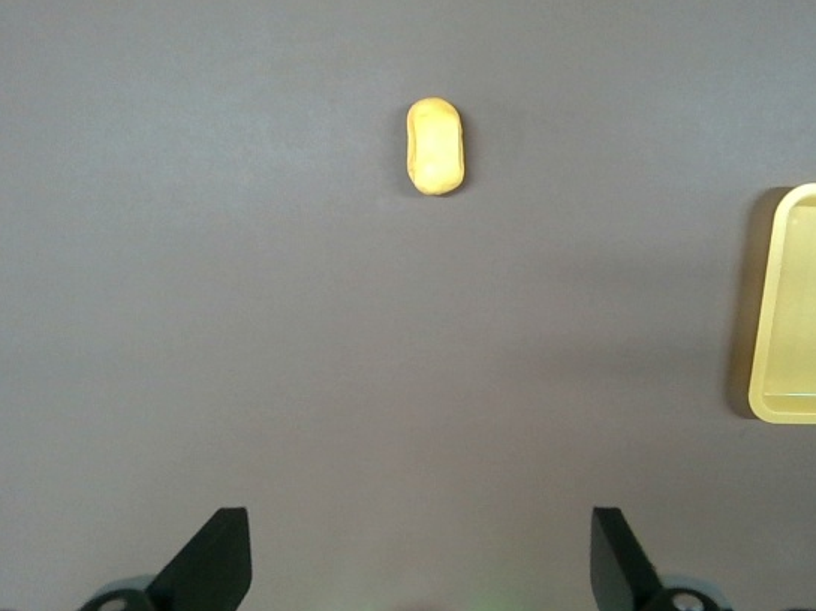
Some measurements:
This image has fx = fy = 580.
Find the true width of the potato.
5.7 cm, roughly.
